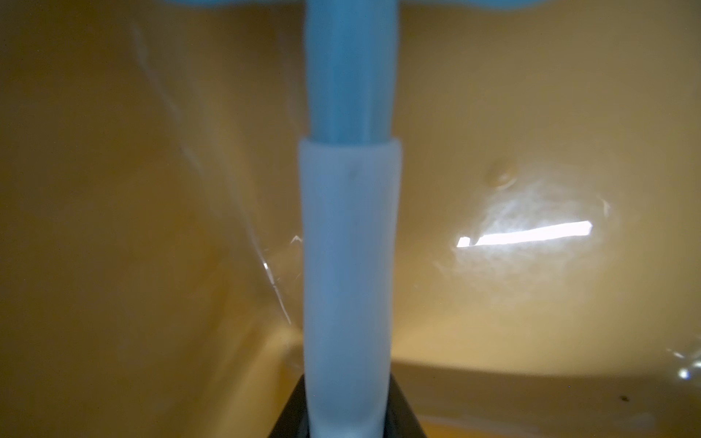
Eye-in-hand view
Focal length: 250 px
Checking: how far is the spot at pixel <310, 408> from my camera right now?
[1] 6.9cm
[2] 4.6cm
[3] 3.0cm
1
Between the spot at pixel <592, 62> and the spot at pixel <380, 407>, which is at greater depth?
[1] the spot at pixel <380, 407>
[2] the spot at pixel <592, 62>
1
Can you tell me which is farther away, the spot at pixel <577, 162> or the spot at pixel <599, 317>?
[1] the spot at pixel <577, 162>
[2] the spot at pixel <599, 317>
2
The spot at pixel <548, 337> — depth?
[1] 13.7cm
[2] 7.8cm
2
Estimate the real-world distance between the spot at pixel <310, 408> and the spot at pixel <599, 317>.
[1] 2.3cm
[2] 8.5cm
[3] 1.2cm
[4] 4.4cm
2
How far is the spot at pixel <592, 62> from the spot at pixel <454, 171>?
[1] 9.1cm
[2] 1.3cm
[3] 4.8cm
[4] 2.5cm
4
Please report the distance between the lens and the spot at pixel <454, 171>.
[1] 5.2cm
[2] 2.6cm
1
